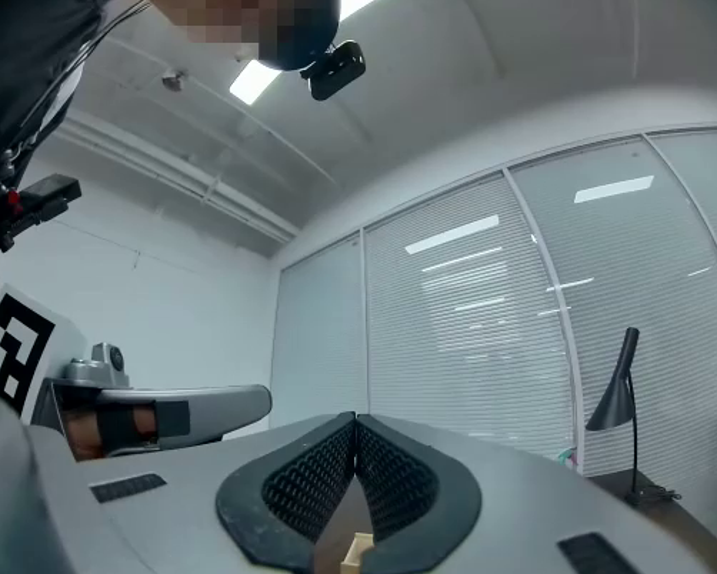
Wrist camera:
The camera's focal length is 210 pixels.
nearer the camera, the point at [180, 376] or the point at [287, 160] - the point at [180, 376]
camera-to-point at [270, 347] distance - 6.3 ft
range to the point at [366, 357] - 4.2 ft
the point at [274, 120] observed depth - 5.9 ft
larger camera distance the point at [223, 313] or the point at [442, 262] - the point at [223, 313]
Euclidean the point at [274, 120]–the point at [287, 160] - 1.6 ft
